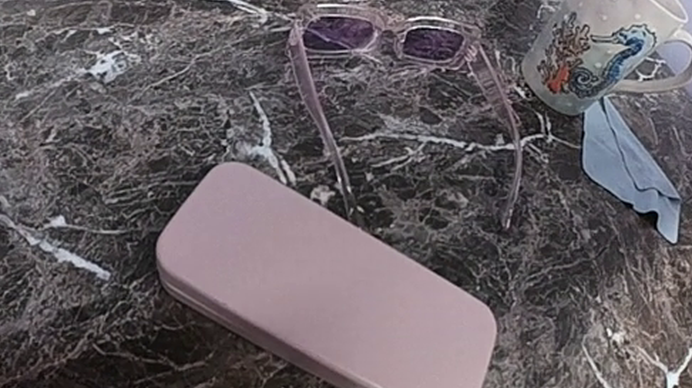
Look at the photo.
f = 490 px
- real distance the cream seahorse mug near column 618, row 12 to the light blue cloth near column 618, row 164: 14.8 cm
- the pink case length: 16.1 cm
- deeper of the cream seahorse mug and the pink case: the cream seahorse mug
